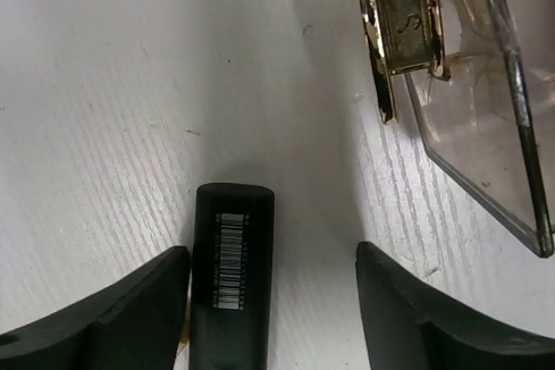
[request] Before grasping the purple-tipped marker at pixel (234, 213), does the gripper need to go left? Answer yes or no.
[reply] Yes
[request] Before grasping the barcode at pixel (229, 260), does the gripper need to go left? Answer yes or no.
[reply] Yes
